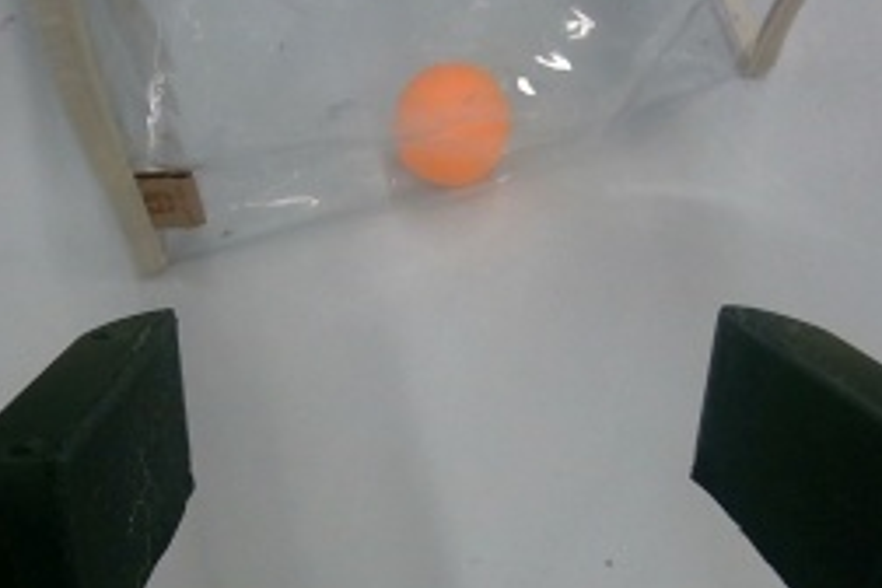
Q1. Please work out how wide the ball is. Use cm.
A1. approx. 4.2 centimetres

